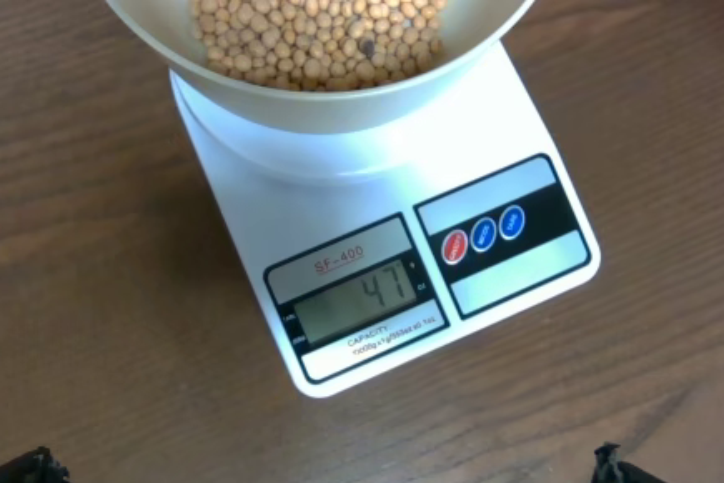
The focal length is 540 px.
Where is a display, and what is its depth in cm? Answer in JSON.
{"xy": [370, 293], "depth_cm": 24.1}
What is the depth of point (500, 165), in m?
0.247
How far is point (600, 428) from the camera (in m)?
0.251
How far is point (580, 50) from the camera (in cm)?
28.1
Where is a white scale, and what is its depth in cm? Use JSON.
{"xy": [411, 227], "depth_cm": 24.3}
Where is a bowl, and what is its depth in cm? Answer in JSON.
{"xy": [333, 109], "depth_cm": 17.1}
